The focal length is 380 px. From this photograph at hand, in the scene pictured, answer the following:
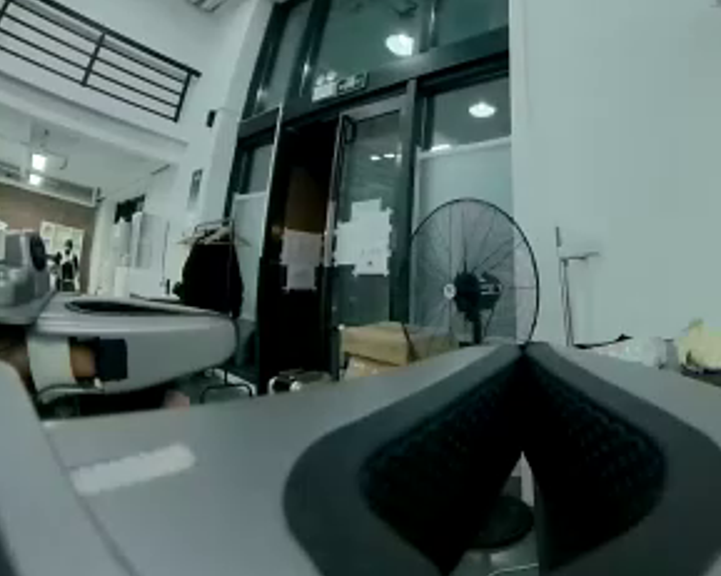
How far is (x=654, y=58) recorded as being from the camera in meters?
1.097

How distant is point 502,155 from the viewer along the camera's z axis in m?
2.034

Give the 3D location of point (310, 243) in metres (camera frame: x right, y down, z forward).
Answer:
(-0.453, -0.391, 3.629)

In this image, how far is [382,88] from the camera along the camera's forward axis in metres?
2.656

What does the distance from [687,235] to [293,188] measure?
3237 mm

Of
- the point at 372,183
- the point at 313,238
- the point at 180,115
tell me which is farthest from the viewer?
the point at 180,115

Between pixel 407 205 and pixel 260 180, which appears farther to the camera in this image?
pixel 260 180

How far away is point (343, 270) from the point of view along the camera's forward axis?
3015 millimetres

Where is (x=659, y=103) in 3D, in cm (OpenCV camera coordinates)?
(123.4, -74.5, 111.5)

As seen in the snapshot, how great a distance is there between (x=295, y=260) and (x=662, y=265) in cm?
302.5

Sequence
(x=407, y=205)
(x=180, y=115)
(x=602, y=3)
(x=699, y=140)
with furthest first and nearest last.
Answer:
(x=180, y=115) → (x=407, y=205) → (x=602, y=3) → (x=699, y=140)

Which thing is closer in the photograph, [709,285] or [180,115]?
[709,285]

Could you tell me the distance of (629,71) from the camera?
119.3cm

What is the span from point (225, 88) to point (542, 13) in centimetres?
377.8

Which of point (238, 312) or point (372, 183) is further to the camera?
point (238, 312)

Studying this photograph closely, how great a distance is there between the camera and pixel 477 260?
1.631 meters

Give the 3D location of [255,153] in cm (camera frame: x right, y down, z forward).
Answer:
(-122.0, -139.9, 426.1)

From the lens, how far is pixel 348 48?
3.226 meters

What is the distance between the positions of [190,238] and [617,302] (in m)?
3.829

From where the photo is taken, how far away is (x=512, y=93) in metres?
1.644

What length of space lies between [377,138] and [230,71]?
8.366ft

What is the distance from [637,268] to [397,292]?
1507 mm

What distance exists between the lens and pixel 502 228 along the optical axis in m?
1.567
